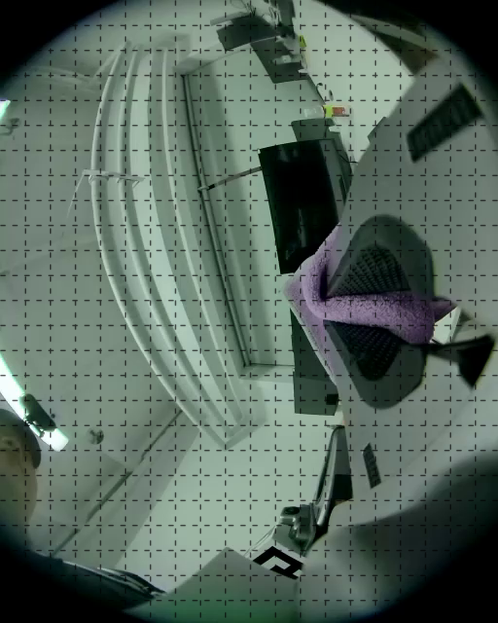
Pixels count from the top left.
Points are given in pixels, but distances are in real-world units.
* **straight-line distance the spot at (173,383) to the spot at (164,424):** 2046 mm
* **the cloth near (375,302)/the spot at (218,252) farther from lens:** the spot at (218,252)
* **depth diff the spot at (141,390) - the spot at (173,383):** 891 mm
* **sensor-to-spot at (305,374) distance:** 890 mm
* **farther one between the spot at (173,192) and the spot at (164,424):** the spot at (164,424)
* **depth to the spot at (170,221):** 982 mm
